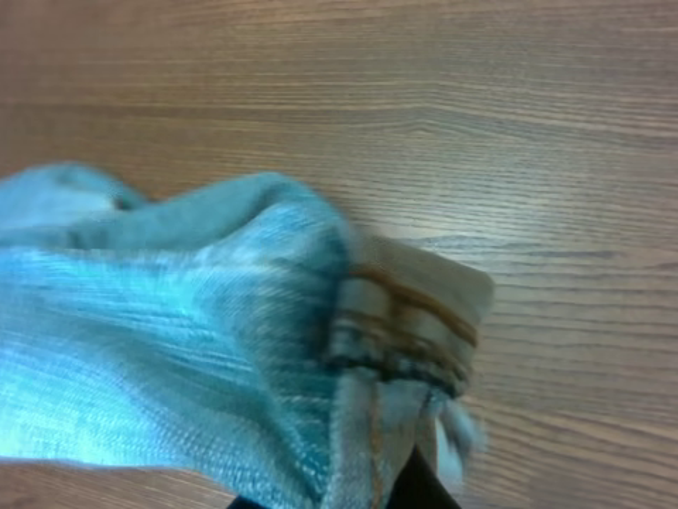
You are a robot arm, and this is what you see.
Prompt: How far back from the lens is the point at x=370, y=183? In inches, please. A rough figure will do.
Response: Around 15 in

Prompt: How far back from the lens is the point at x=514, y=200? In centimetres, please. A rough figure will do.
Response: Around 35 cm

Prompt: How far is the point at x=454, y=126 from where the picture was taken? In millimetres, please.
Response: Around 368 mm

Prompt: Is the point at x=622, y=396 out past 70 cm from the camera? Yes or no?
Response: No

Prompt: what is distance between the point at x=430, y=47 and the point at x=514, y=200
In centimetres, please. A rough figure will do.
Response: Around 15 cm

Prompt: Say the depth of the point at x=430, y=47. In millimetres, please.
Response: Around 379 mm

